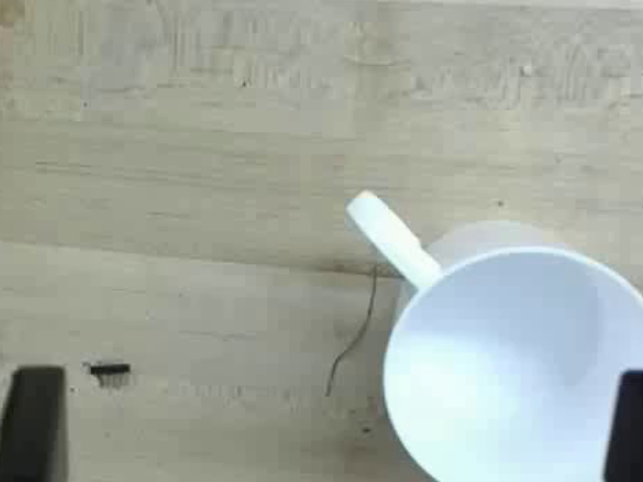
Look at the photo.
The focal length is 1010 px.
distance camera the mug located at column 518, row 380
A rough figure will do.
That's 14 inches.
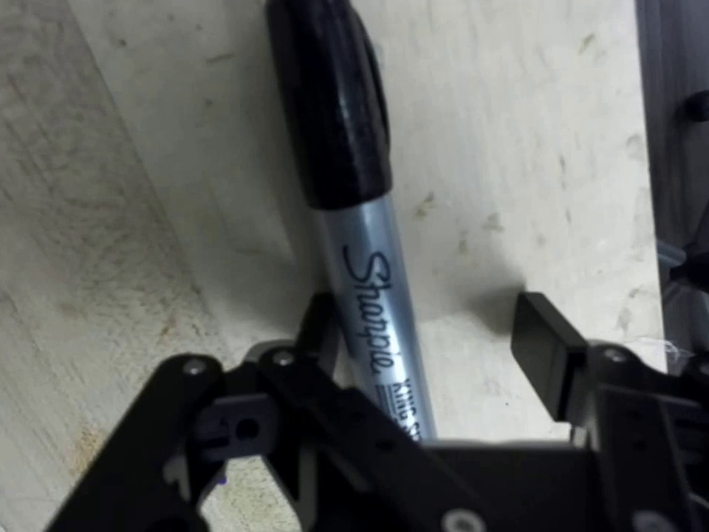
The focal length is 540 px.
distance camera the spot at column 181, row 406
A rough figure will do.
That's 4 inches.
